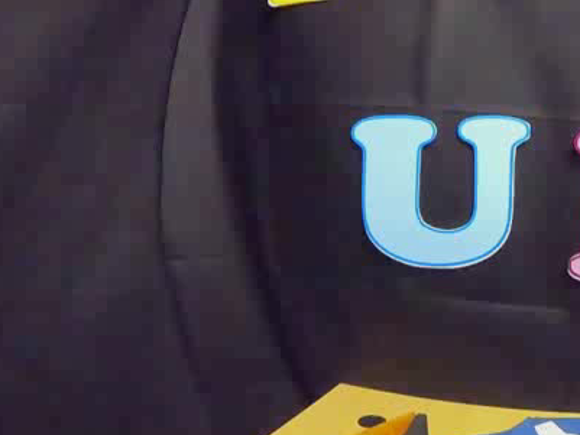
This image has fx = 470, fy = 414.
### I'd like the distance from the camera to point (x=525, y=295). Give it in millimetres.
The depth is 763 mm.

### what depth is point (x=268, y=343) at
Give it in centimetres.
I'd say 112.0 cm.

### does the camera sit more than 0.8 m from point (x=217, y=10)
Yes

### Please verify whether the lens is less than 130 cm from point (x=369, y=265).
Yes

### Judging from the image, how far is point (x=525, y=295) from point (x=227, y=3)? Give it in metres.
Roughly 1.032 m in a straight line.

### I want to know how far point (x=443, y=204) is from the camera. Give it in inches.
It's 32.6 in away.

